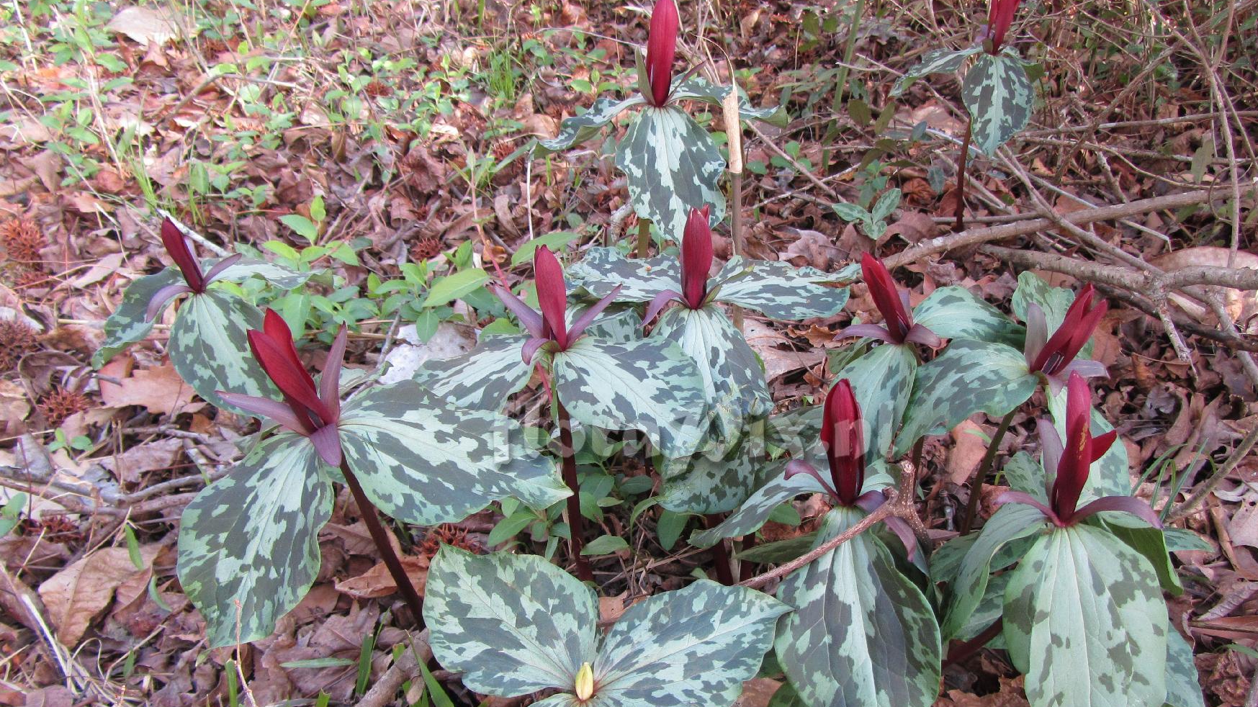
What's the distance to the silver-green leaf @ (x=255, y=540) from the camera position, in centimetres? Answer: 44.1 cm
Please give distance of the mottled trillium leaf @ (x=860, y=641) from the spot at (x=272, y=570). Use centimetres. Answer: 26.7 cm
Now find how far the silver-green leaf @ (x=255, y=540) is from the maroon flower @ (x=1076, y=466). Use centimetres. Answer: 36.2 cm
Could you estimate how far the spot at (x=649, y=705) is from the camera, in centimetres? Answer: 43.7 cm
